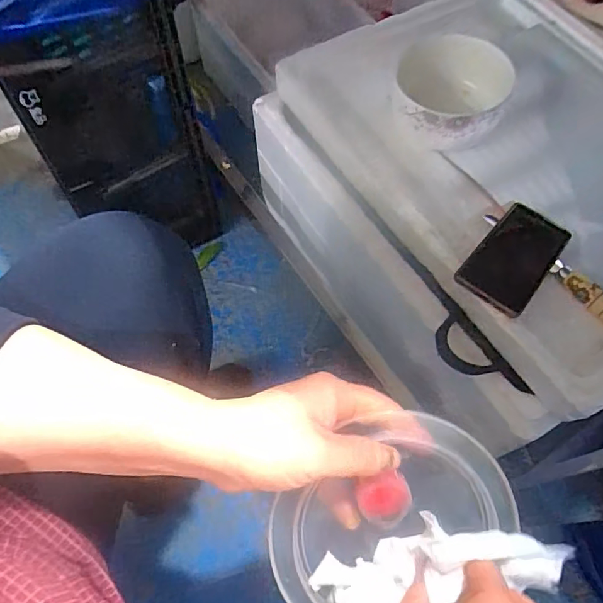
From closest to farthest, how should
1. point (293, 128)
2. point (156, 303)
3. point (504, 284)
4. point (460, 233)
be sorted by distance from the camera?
point (504, 284) → point (460, 233) → point (293, 128) → point (156, 303)

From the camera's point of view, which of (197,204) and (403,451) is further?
(197,204)

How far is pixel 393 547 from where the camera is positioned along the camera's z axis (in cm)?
31.9

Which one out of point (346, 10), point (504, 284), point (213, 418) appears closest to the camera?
point (213, 418)

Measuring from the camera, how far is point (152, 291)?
1090 millimetres

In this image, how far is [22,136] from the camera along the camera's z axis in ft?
3.713

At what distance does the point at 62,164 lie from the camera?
26.69 inches

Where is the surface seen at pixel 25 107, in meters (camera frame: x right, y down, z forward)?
(-0.329, -0.231, 0.585)

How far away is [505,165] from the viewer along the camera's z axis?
0.646m

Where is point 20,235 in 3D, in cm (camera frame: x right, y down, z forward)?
(-58.6, -13.8, 102.2)

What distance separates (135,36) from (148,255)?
50.1 centimetres

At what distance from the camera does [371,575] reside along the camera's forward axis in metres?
0.292

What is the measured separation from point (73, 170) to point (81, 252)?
0.390m

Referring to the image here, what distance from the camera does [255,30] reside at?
1.242m

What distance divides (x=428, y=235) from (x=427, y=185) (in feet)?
0.326

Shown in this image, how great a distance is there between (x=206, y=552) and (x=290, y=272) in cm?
50.2

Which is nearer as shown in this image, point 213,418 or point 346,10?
point 213,418

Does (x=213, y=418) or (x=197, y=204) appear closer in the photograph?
(x=213, y=418)

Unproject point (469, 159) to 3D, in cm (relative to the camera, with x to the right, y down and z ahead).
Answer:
(22.2, -18.7, 64.3)

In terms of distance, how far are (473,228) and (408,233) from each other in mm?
84

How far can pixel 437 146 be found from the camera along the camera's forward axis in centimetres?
63.4

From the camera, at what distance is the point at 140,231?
102.5 cm

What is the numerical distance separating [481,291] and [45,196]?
0.920 m
